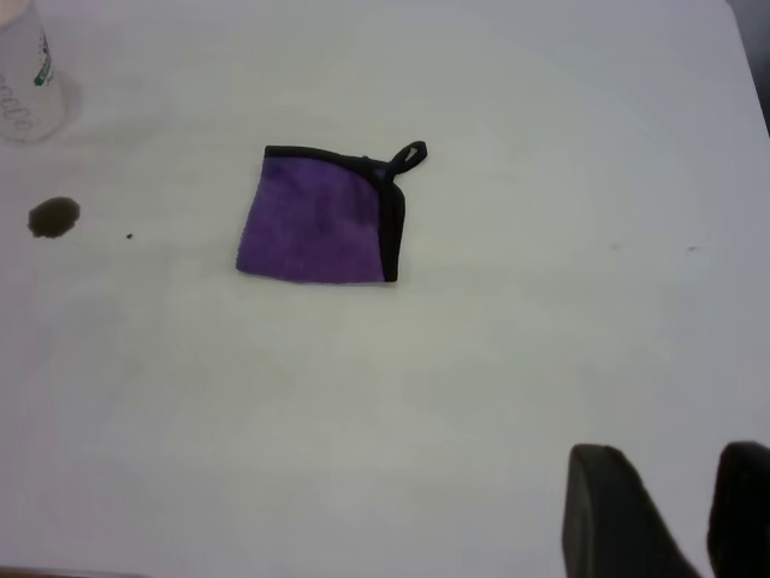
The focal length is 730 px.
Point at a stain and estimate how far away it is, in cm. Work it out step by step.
Location: (54, 216)
Edges: (29, 217), (78, 217)
Size in the image = 78 − 29 = 49 px
True size ≈ 3.8 cm
Depth = focal length × true size / size in the image = 730 × 3.8 / 49 = 56.6 cm
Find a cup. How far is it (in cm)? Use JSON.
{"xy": [33, 113], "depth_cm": 58.9}
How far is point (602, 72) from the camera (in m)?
0.655
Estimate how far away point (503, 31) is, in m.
0.683
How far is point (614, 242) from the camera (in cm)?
56.0
